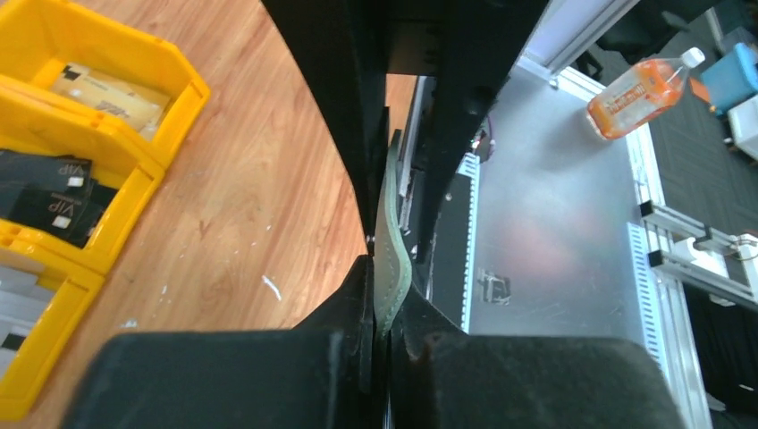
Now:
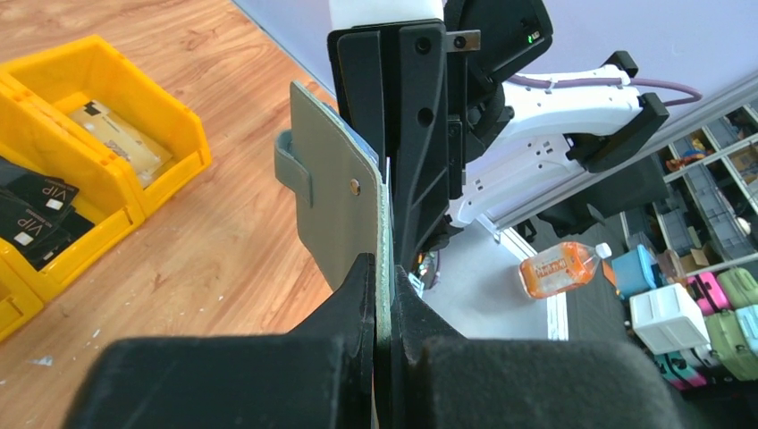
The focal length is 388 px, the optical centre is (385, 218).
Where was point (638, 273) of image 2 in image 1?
[738, 78]
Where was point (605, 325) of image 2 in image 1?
[701, 149]
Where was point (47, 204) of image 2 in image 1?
[69, 183]
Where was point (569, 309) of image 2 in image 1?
[655, 142]
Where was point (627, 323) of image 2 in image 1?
[728, 139]
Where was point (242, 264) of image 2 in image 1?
[279, 188]
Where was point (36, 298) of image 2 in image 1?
[92, 273]
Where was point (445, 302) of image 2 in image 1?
[507, 169]
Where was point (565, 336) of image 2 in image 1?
[654, 172]
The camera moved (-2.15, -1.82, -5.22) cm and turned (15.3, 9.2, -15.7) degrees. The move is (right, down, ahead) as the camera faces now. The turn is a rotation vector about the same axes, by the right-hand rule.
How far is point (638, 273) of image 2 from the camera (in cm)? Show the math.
Match in image 1: (738, 78)
Lens distortion: small
Corrected for the turn = (738, 78) rotated by (-15.3, -9.2, 15.7) degrees = (639, 273)
Shift in x = 639 - 638 = 1 px, too small to triangulate
Estimated depth ~ 368.9 cm
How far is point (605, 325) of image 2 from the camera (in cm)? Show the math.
Match in image 1: (701, 149)
Lens distortion: small
Corrected for the turn = (701, 149) rotated by (-15.3, -9.2, 15.7) degrees = (606, 326)
Shift in x = 606 - 605 = 1 px, too small to triangulate
Estimated depth ~ 317.6 cm
